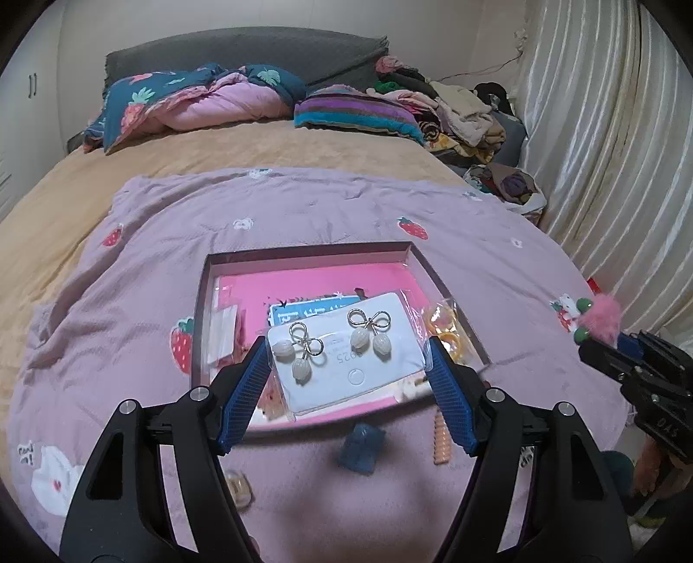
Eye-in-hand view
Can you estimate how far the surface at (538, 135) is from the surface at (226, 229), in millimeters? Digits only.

2014

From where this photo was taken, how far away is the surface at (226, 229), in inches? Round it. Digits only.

16

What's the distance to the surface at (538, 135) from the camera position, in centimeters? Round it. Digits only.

132

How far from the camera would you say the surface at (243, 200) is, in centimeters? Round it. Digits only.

48

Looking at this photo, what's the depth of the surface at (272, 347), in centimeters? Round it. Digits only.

11

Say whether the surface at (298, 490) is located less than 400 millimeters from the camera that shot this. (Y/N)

Y

